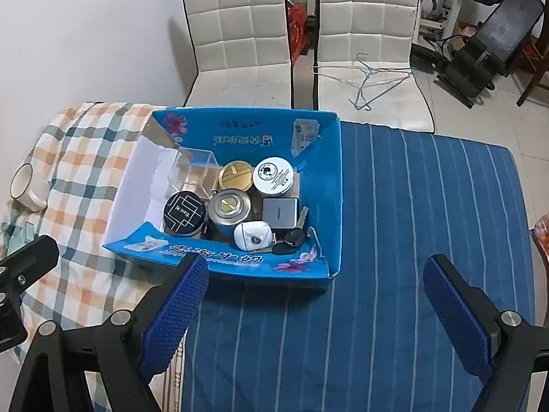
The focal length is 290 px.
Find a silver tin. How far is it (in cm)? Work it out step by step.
Position in the image: (229, 210)
Edges: (213, 224), (247, 194)
Apparent span = sqrt((247 - 213)**2 + (224 - 194)**2) = 45 px
True span ~ 6.9 cm
Depth = focal length * true span / apparent span = 290 * 6.9 / 45 = 44.5 cm
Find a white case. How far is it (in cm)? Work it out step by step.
Position in the image: (251, 234)
Edges: (233, 237), (273, 235)
Apparent span = sqrt((273 - 233)**2 + (237 - 235)**2) = 40 px
True span ~ 5.9 cm
Depth = focal length * true span / apparent span = 290 * 5.9 / 40 = 42.8 cm
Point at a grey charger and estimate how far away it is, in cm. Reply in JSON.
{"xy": [279, 212], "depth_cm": 44.6}
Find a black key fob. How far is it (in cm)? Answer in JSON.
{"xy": [291, 240], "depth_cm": 41.1}
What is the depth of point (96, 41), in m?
0.652
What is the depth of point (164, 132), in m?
0.476
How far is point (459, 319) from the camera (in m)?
0.079
